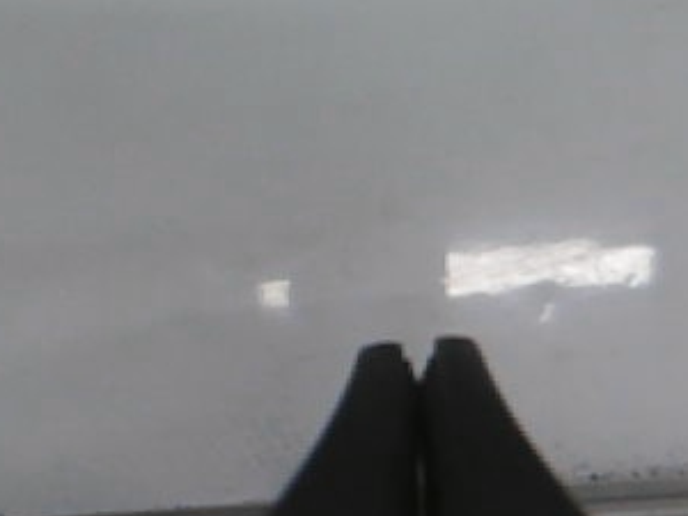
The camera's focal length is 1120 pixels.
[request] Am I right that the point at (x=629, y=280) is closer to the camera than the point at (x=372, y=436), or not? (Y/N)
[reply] N
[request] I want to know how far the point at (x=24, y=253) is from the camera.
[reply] 178 mm
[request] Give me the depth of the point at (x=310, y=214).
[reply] 177 mm
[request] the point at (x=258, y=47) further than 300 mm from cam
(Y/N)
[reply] N
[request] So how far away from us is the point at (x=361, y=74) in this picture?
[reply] 175 mm
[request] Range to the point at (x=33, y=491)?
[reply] 175 mm
